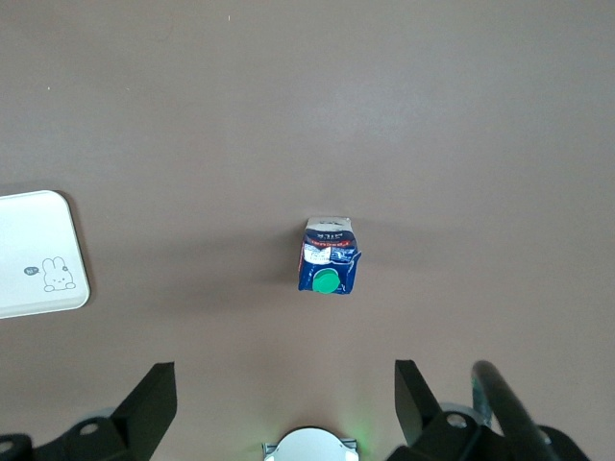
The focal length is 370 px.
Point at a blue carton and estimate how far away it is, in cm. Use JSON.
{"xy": [330, 250], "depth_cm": 46.0}
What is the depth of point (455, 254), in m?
0.66
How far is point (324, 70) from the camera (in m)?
0.61
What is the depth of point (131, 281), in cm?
67.8
